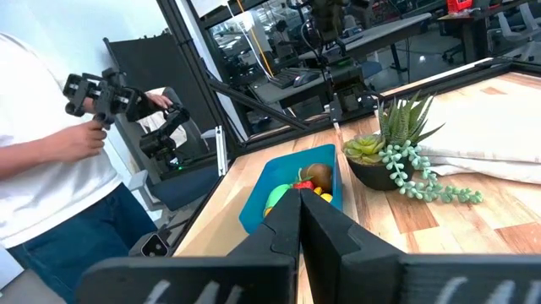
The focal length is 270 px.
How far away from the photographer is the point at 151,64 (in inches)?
128.67

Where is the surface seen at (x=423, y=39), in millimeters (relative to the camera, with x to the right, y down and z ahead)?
(1866, -1446, 3458)

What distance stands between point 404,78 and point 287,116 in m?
3.203

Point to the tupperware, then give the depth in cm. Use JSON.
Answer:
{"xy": [263, 190], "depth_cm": 44.2}

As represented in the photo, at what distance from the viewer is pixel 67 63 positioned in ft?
8.686

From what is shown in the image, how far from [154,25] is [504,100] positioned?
12.897ft

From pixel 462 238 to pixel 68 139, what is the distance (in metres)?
0.699

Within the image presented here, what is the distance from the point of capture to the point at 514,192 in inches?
12.45

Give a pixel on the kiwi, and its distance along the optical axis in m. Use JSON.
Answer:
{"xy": [319, 176], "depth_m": 0.430}

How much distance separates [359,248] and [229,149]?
0.788 meters

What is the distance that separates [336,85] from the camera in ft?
2.320

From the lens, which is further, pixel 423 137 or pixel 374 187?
pixel 374 187

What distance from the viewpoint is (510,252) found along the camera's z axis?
0.254m

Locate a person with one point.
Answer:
(51, 170)

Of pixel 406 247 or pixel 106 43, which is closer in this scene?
pixel 406 247

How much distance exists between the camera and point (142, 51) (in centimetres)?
321.5

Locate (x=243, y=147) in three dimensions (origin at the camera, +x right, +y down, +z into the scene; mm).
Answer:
(-99, -16, 840)

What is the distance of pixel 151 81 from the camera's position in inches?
125.36

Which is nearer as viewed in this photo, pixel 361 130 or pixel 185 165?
pixel 361 130

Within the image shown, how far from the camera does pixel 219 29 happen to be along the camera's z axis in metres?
3.544
